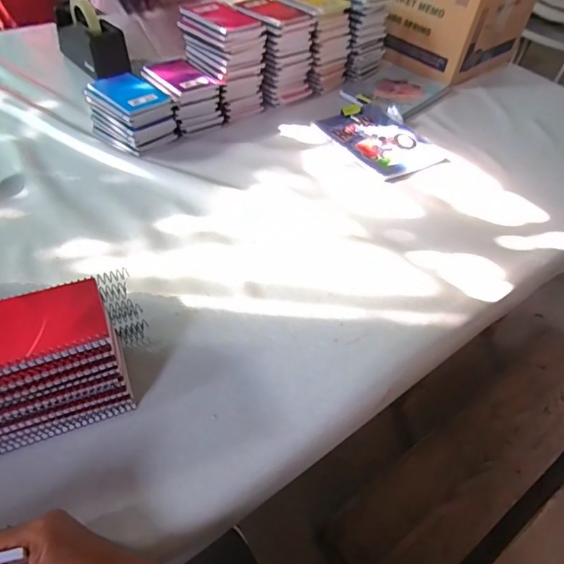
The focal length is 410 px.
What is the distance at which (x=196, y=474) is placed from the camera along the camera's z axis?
37.8 centimetres

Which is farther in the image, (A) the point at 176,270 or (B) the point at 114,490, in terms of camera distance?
(A) the point at 176,270

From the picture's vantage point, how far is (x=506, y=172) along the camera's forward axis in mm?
797

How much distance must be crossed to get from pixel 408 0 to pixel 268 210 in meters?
0.686

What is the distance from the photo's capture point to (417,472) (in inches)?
39.86

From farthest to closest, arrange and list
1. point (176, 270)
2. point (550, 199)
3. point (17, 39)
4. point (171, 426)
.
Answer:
point (17, 39)
point (550, 199)
point (176, 270)
point (171, 426)

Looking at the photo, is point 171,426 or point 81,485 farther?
point 171,426

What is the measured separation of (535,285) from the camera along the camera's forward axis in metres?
0.623

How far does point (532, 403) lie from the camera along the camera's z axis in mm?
1159

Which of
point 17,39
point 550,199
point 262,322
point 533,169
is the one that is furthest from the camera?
point 17,39

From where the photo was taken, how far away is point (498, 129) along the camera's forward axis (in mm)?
909

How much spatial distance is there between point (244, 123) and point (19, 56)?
0.688 m

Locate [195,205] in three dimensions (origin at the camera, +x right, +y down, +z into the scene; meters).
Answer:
(-0.138, -0.116, 0.669)

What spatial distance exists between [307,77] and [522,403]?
3.357 feet

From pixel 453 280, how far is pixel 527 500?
77.2 centimetres

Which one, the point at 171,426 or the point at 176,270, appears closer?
the point at 171,426

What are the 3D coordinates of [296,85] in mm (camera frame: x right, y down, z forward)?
(28, -398, 906)

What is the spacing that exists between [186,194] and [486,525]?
982 millimetres

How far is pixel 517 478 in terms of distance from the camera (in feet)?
3.285

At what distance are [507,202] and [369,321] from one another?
0.371 metres

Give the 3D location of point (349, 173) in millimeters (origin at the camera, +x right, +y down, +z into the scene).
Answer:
(115, -181, 736)

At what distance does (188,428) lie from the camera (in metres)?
0.408

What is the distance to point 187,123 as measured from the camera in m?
0.794
